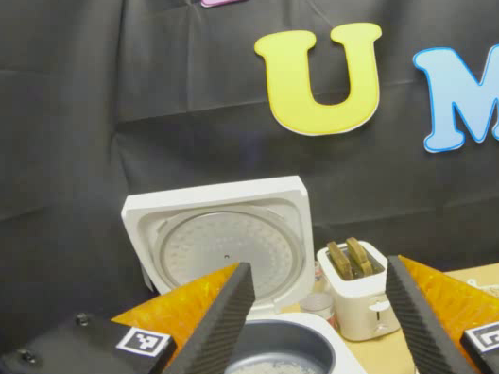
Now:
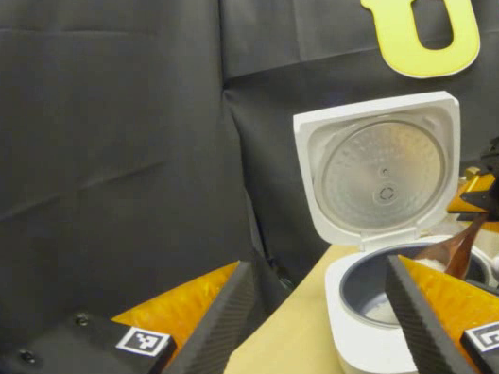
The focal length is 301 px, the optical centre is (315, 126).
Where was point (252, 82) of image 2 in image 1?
[142, 128]
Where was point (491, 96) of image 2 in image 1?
[387, 156]
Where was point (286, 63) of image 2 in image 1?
[174, 110]
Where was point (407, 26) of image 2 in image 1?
[301, 77]
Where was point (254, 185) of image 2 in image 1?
hidden
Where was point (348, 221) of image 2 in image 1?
hidden
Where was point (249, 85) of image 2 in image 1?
[139, 131]
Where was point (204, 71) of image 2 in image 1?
[95, 113]
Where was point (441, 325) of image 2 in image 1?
on the gripper
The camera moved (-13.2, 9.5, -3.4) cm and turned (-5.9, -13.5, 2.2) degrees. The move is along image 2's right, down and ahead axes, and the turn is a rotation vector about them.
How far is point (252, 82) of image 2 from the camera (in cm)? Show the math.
Match in image 1: (142, 128)
Lens distortion: too large to triangulate
Depth ≈ 98.3 cm
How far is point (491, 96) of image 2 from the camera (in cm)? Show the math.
Match in image 1: (387, 156)
Lens distortion: too large to triangulate
Depth ≈ 75.9 cm
